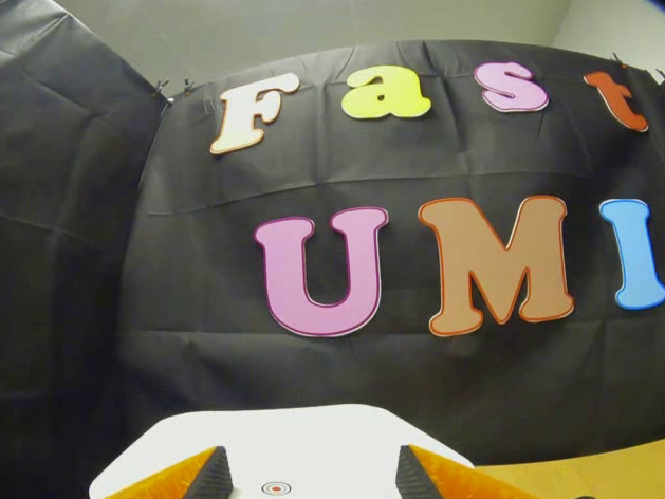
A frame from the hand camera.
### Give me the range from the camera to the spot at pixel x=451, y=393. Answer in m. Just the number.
0.557

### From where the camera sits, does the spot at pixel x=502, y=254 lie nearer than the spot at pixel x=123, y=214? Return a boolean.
True

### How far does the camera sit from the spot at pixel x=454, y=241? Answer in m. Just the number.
0.599

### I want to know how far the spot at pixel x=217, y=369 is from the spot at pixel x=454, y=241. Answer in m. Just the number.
0.593

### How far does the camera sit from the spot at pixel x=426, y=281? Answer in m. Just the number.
0.604

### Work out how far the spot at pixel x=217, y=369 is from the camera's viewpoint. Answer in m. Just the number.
0.677

